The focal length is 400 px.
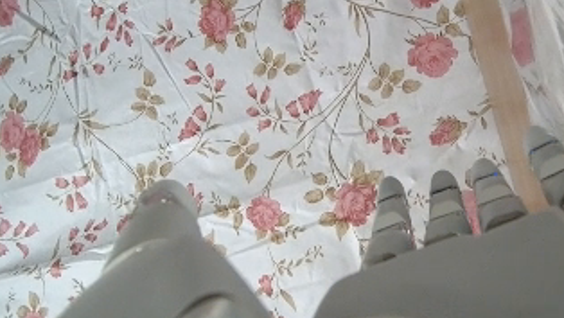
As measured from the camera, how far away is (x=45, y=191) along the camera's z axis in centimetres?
72.9

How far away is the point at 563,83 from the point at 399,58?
1.171 feet

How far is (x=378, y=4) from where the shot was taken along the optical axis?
1.784 ft

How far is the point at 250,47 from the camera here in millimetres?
621

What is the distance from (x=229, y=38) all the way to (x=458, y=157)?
37.6cm

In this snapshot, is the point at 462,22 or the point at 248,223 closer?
the point at 462,22

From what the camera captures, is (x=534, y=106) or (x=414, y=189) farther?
(x=414, y=189)

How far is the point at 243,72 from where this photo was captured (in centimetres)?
62.3

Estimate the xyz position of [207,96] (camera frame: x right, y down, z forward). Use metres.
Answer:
(-0.103, -0.088, 0.642)

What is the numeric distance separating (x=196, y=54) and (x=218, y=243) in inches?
10.27

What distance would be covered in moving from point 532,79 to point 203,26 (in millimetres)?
513

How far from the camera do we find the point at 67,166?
28.21 inches

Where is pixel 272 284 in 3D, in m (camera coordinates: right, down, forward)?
(-0.007, 0.155, 0.564)

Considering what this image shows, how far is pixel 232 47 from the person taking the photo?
63.0 cm

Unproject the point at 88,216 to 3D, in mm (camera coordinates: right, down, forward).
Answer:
(-281, 79, 708)

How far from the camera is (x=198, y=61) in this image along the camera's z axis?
2.124 ft

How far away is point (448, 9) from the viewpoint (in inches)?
19.70

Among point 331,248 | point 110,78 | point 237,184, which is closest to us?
point 331,248

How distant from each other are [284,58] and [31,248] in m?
0.48

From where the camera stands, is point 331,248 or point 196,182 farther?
point 196,182

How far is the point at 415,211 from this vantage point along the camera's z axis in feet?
1.61

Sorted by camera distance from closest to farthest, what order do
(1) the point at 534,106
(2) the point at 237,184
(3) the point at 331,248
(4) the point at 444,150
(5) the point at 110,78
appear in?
(1) the point at 534,106
(4) the point at 444,150
(3) the point at 331,248
(2) the point at 237,184
(5) the point at 110,78

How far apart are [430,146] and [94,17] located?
1.858ft
